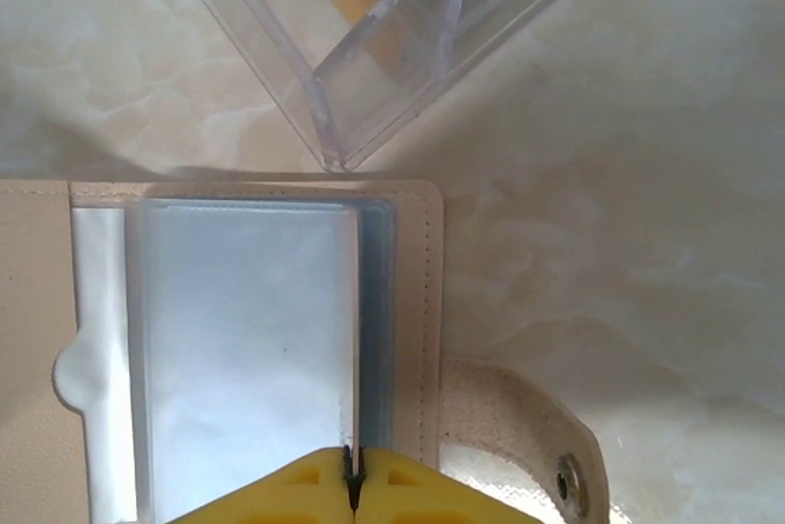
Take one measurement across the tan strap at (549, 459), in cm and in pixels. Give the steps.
Actual span ≈ 4.3 cm
Endpoints: (440, 374), (609, 506)
Apparent span = √((609 - 440)² + (506 - 374)²) = 214 px
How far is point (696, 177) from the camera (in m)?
0.11
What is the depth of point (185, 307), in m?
0.14
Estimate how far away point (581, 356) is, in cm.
12.1
